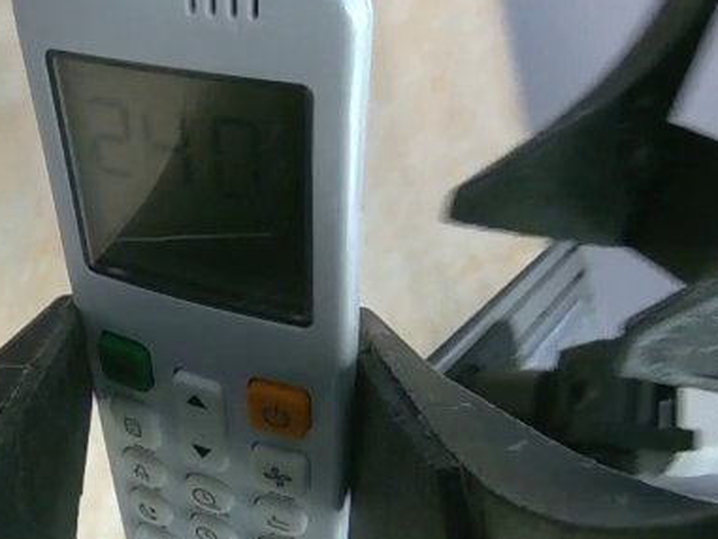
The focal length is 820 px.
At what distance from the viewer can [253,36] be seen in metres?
0.092

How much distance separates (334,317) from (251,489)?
39 millimetres

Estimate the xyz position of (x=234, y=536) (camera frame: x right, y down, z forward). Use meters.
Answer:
(-0.022, 0.046, 0.143)

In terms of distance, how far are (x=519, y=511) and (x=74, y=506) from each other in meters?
0.075

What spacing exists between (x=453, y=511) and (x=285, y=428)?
49 mm

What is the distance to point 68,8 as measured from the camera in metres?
0.095

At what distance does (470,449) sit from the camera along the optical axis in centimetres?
9.1

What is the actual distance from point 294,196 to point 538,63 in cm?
78.5

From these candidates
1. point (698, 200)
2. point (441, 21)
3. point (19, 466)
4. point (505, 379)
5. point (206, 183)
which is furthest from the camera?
point (441, 21)

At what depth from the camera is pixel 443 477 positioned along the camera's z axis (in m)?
0.085

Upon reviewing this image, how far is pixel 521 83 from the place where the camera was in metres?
0.802

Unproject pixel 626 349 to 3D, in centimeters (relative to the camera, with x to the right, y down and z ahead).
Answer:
(6.1, 1.8, 20.5)

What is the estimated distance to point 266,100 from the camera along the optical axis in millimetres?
97

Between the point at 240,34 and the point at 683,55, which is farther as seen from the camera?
the point at 683,55

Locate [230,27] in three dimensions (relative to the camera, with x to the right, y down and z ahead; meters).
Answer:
(-0.015, -0.028, 0.092)

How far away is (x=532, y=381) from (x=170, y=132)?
52.6cm

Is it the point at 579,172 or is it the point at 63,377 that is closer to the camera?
the point at 63,377

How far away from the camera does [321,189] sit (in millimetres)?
103

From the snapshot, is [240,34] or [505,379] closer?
[240,34]

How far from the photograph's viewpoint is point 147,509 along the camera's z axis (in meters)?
0.146

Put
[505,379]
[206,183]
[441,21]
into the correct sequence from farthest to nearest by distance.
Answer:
[441,21], [505,379], [206,183]

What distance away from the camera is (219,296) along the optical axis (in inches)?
4.56

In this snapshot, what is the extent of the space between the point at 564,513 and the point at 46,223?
0.997 feet
